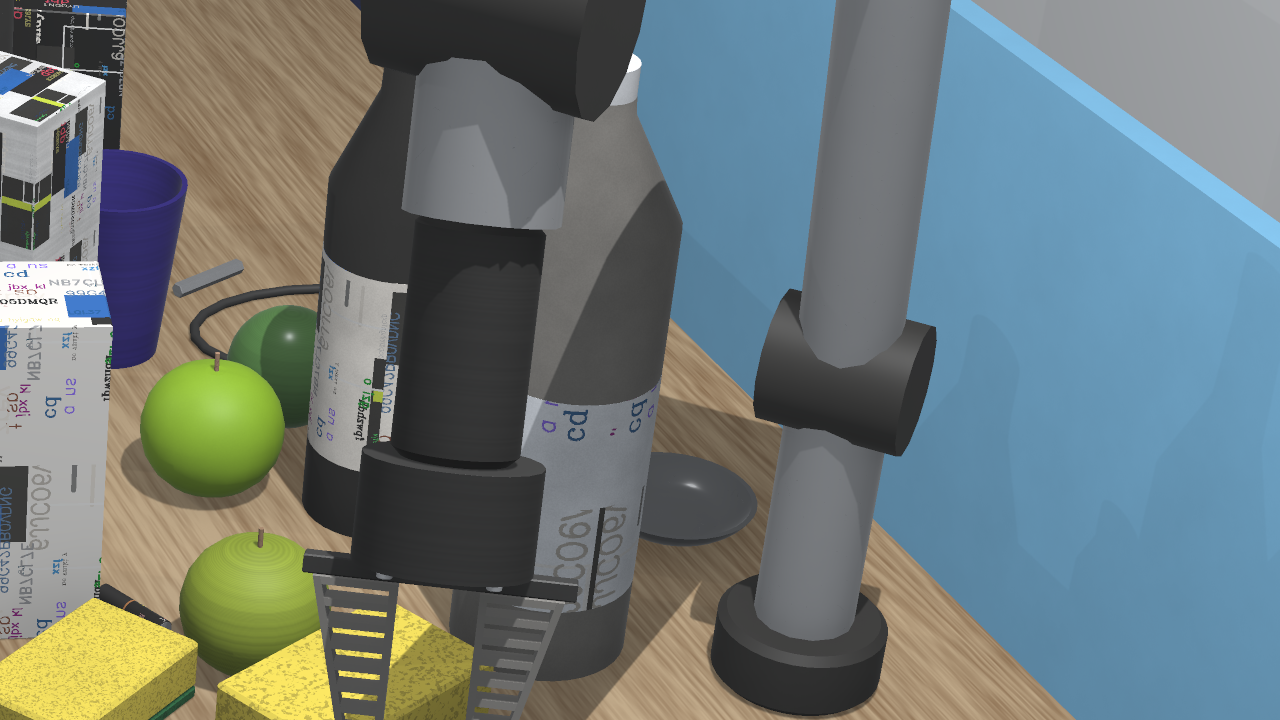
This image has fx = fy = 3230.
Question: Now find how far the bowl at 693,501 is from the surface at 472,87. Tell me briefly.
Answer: approx 0.78 m

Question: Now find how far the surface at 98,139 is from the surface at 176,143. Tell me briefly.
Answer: approx 0.39 m

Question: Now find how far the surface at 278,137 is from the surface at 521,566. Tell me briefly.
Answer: approx 1.13 m

